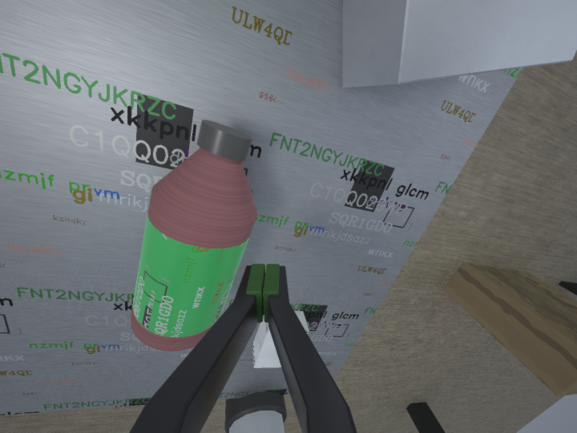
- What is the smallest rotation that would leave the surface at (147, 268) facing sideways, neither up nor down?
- 42 degrees
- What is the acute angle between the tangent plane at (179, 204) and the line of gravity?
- 47 degrees
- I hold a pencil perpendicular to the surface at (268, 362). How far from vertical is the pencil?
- 0 degrees
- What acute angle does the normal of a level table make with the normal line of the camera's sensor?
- 30 degrees
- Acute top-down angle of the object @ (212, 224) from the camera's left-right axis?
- 68 degrees
